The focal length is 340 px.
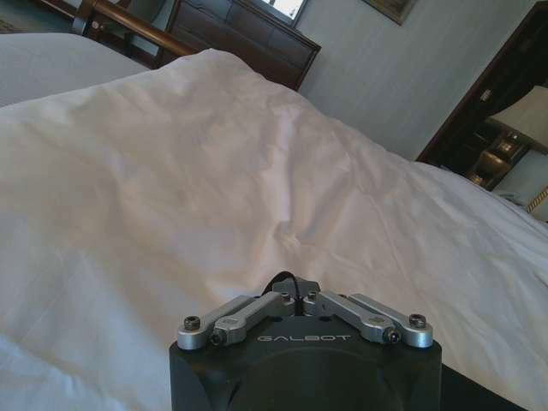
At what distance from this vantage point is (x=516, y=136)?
2222 millimetres

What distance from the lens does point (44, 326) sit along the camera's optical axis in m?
0.16

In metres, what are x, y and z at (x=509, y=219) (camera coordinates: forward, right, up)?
(1.108, 0.772, -0.031)

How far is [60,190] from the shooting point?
21.5cm

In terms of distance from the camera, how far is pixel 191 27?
260.9 cm

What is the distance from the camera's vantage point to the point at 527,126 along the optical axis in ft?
6.91

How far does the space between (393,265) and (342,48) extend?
3.17 metres

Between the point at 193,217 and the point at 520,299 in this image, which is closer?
the point at 193,217

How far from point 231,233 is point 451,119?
11.980 ft

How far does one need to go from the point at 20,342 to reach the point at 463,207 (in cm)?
117.8

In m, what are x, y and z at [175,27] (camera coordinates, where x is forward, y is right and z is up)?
(2.604, -0.776, 1.417)

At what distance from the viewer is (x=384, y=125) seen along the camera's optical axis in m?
3.50

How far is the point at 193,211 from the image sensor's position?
1.040 feet

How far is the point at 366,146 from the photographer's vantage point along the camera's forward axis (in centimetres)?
114.5

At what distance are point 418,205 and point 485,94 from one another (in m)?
3.12

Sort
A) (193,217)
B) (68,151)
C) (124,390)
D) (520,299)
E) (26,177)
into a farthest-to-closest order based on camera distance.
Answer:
(520,299) > (193,217) > (68,151) > (26,177) > (124,390)

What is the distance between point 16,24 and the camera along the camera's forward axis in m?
2.26

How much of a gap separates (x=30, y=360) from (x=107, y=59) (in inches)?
48.98

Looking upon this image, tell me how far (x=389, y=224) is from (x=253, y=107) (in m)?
0.46

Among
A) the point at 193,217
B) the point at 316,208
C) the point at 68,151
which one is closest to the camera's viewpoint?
the point at 68,151

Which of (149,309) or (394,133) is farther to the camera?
(394,133)

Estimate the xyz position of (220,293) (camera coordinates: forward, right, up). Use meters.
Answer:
(0.268, -0.044, -0.066)

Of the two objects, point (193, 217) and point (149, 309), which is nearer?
point (149, 309)
